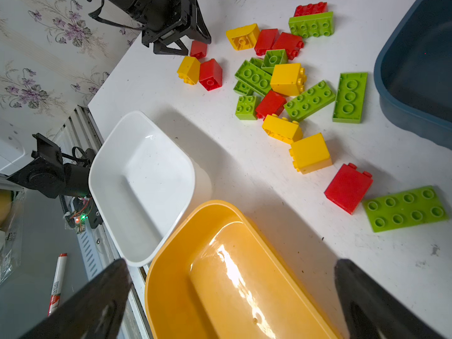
### Which side of the red lego at pixel column 350, row 183 would you tap to send it toward the middle of the picture, right or left?
Options: left | right
right

### Gripper shoves the red lego at pixel column 350, row 183 sideways, camera view: which way does it go, right or left?
Options: left | right
right

### Is the part of the white plastic tray at pixel column 149, row 184 lost if only the right half of the frame is kept?
Options: yes | no
yes

### If you covered the left half of this photo with your hand, would most of the white plastic tray at pixel column 149, row 184 still be visible?
Options: no | yes
no

